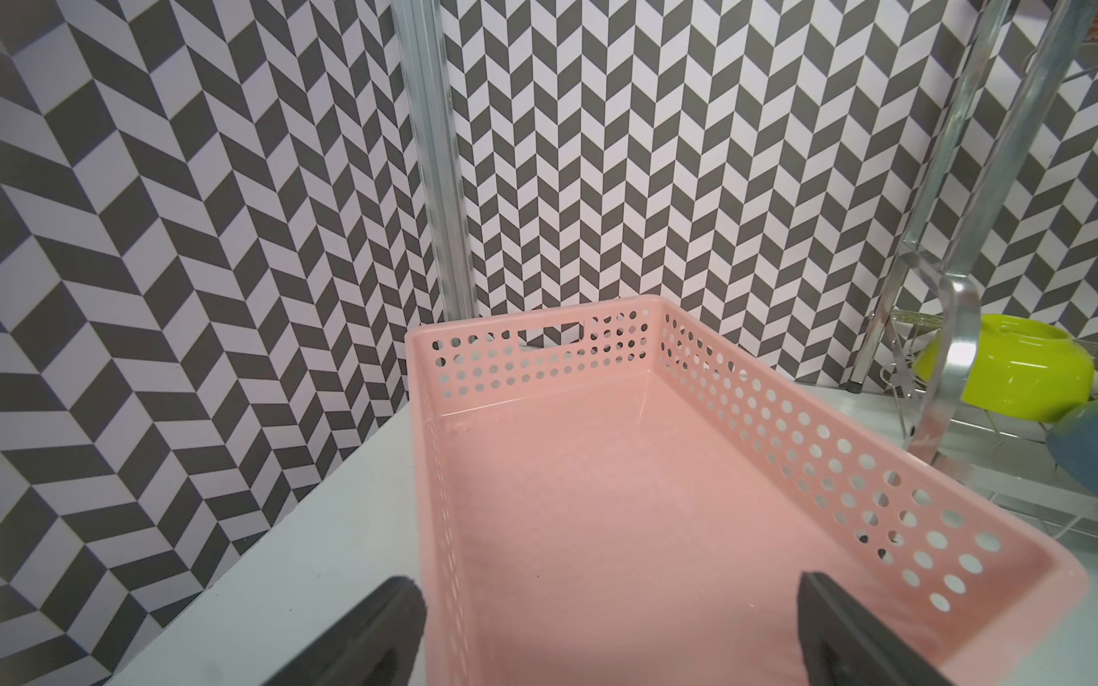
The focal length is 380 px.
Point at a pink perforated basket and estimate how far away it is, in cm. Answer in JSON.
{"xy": [638, 484], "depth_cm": 29.5}
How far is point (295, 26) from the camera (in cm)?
29.5
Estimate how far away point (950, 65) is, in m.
0.334
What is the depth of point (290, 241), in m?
0.310
